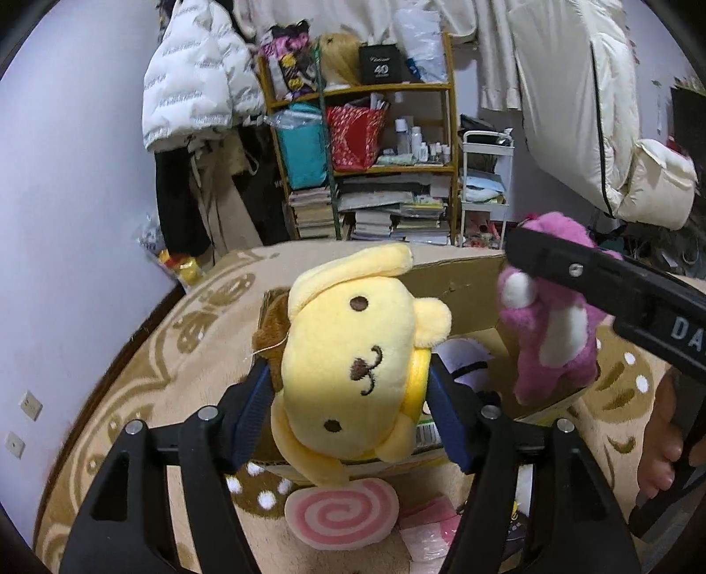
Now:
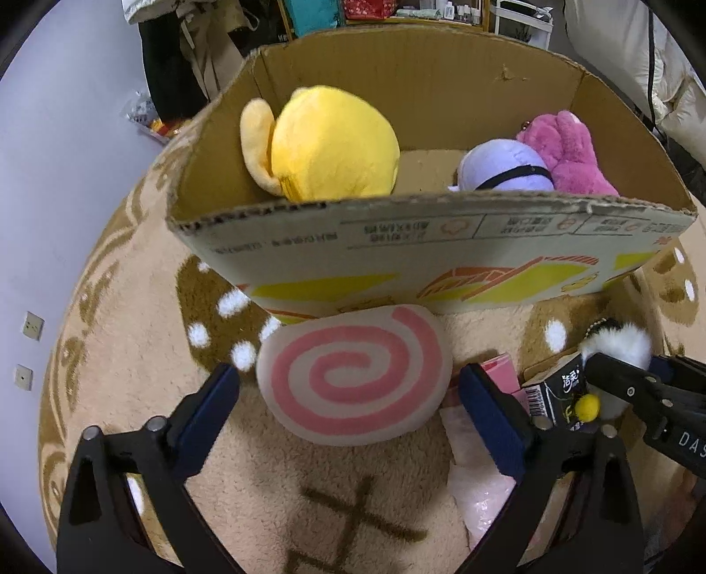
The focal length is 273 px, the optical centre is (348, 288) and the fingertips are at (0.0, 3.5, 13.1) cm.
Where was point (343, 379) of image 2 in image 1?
[335, 517]
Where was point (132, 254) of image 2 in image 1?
[165, 408]
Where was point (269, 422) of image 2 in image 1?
[286, 540]
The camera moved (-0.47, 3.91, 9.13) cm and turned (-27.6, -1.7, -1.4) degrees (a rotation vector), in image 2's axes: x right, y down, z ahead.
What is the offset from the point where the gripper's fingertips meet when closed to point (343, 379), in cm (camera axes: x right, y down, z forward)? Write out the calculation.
Match in image 1: (335, 517)
Lens distortion: too large to triangulate
Estimated depth: about 9.5 cm
Right of the camera = (x - centre x) * depth / focal length = (343 - 348) * 9.5 / 273 = -0.2 cm
Down from the camera = (y - centre y) * depth / focal length = (379 - 288) * 9.5 / 273 = 3.2 cm
Offset = (right, down, depth) - fingertips = (-0.2, 3.2, 9.5) - (0.0, 3.5, 13.1) = (-0.2, -0.3, -3.6) cm
Between the fingers? maybe
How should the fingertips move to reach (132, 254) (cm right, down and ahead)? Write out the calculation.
Match in image 1: (165, 408)
Lens distortion: too large to triangulate
Estimated depth: about 20.1 cm
Right of the camera: about -21.0 cm
Down from the camera: about -3.3 cm
Offset = (right, down, depth) - fingertips = (-21.0, -3.3, 20.1) - (0.0, 3.5, 13.1) = (-21.0, -6.8, 7.0) cm
Between the fingers? no
